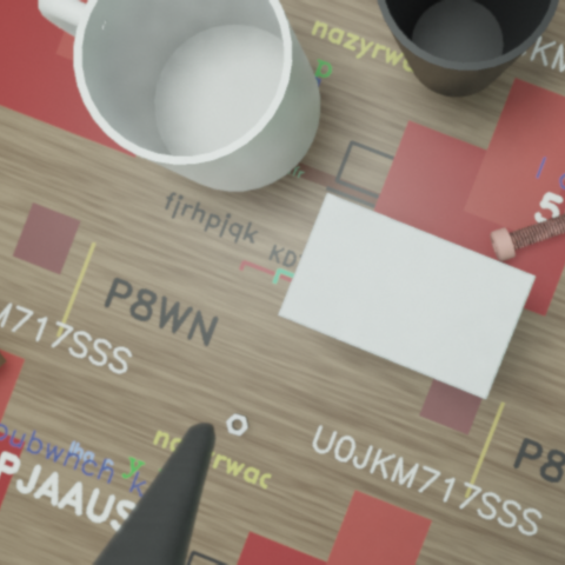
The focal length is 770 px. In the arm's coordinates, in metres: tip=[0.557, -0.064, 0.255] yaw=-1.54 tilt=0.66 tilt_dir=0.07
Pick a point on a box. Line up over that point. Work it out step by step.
Box: at (406, 296)
Where the gripper would land if lowered vertically: (410, 341)
Offset right in the picture ≈ -0.001 m
Offset up in the picture ≈ 0.018 m
Picture right, in the arm's axes = (cos(yaw), sin(yaw)) = (cos(-1.54), sin(-1.54)) = (0.031, -1.000)
Picture up, in the arm's axes = (-sin(yaw), cos(yaw)) = (1.000, 0.031)
Move = offset right × picture right + offset up × picture up = -0.001 × (0.031, -1.000) + 0.018 × (1.000, 0.031) = (0.018, 0.002) m
Target = tip + move = (0.557, -0.064) + (0.018, 0.002) = (0.575, -0.062) m
Distance to move = √(0.018² + 0.002²) = 0.018 m
Lined up already (within 0.02 m)? 0.018 < 0.02, so yes
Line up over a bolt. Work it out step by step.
Bolt: at (538, 231)
Where the gripper would land if lowered vertically: (410, 341)
Offset right in the picture ≈ 0.062 m
Offset up in the picture ≈ 0.050 m
Picture right, in the arm's axes = (cos(yaw), sin(yaw)) = (cos(-1.54), sin(-1.54)) = (0.031, -1.000)
Picture up, in the arm's axes = (-sin(yaw), cos(yaw)) = (1.000, 0.031)
Move = offset right × picture right + offset up × picture up = 0.062 × (0.031, -1.000) + 0.050 × (1.000, 0.031) = (0.052, -0.060) m
Target = tip + move = (0.557, -0.064) + (0.052, -0.060) = (0.609, -0.124) m
Distance to move = √(0.052² + (-0.060)²) = 0.079 m
Lined up already (within 0.02 m)? 0.079 ≥ 0.02, so no
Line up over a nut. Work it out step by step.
Nut: at (232, 426)
Where the gripper would land if lowered vertically: (410, 341)
Offset right in the picture ≈ -0.091 m
Offset up in the picture ≈ -0.051 m
Picture right, in the arm's axes = (cos(yaw), sin(yaw)) = (cos(-1.54), sin(-1.54)) = (0.031, -1.000)
Picture up, in the arm's axes = (-sin(yaw), cos(yaw)) = (1.000, 0.031)
Move = offset right × picture right + offset up × picture up = -0.091 × (0.031, -1.000) + (-0.051) × (1.000, 0.031) = (-0.054, 0.089) m
Target = tip + move = (0.557, -0.064) + (-0.054, 0.089) = (0.503, 0.025) m
Distance to move = √((-0.054)² + 0.089²) = 0.104 m
Lined up already (within 0.02 m)? 0.104 ≥ 0.02, so no
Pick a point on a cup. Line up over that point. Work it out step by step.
Cup: at (464, 38)
Where the gripper would land if lowered vertically: (410, 341)
Offset right in the picture ≈ 0.024 m
Offset up in the picture ≈ 0.147 m
Picture right, in the arm's axes = (cos(yaw), sin(yaw)) = (cos(-1.54), sin(-1.54)) = (0.031, -1.000)
Picture up, in the arm's axes = (-sin(yaw), cos(yaw)) = (1.000, 0.031)
Move = offset right × picture right + offset up × picture up = 0.024 × (0.031, -1.000) + 0.147 × (1.000, 0.031) = (0.148, -0.019) m
Target = tip + move = (0.557, -0.064) + (0.148, -0.019) = (0.705, -0.083) m
Distance to move = √(0.148² + (-0.019)²) = 0.149 m
Lined up already (within 0.02 m)? 0.149 ≥ 0.02, so no
